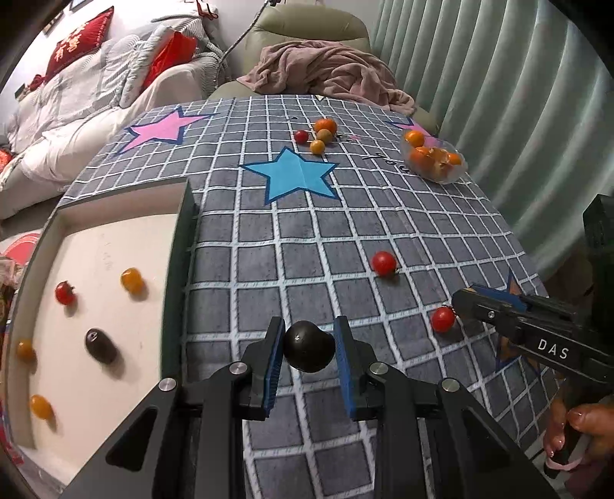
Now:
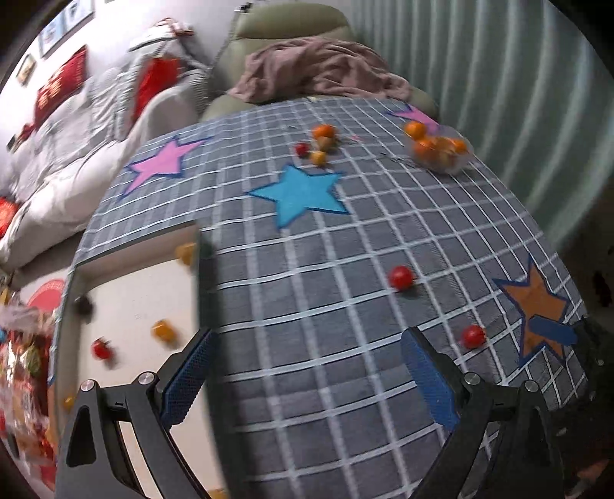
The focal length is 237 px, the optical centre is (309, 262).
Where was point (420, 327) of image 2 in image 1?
[399, 314]
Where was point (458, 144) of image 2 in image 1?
[452, 158]
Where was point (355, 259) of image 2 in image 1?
[339, 239]
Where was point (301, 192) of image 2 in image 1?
[295, 173]
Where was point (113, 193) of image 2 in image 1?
[109, 150]
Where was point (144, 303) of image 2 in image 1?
[118, 252]
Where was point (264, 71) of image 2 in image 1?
[277, 65]
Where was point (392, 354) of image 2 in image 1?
[367, 336]
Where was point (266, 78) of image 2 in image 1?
[277, 72]
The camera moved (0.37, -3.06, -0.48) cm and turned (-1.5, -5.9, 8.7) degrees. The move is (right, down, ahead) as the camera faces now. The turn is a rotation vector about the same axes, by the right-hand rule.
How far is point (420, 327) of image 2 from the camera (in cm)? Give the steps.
Same point in image 1: (399, 314)
Lens distortion: too large to triangulate
Depth by eye ≈ 18.3 cm
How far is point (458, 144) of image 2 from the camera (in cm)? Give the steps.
Same point in image 1: (452, 158)
Lens distortion: too large to triangulate
Depth by eye ≈ 28.4 cm
